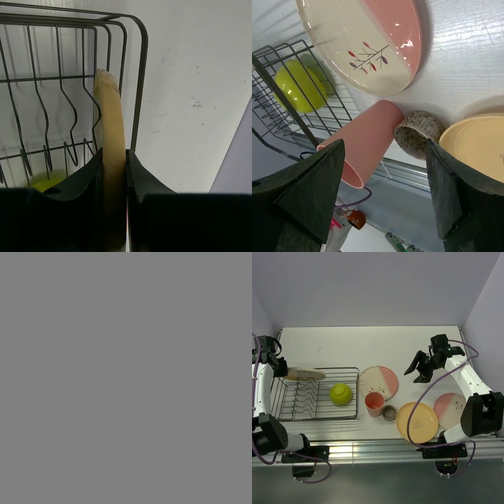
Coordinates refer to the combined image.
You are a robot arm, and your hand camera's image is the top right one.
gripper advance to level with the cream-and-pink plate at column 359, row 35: 203 millimetres.
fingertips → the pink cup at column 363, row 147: 157 millimetres.
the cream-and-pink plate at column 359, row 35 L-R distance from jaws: Left: 42 millimetres.
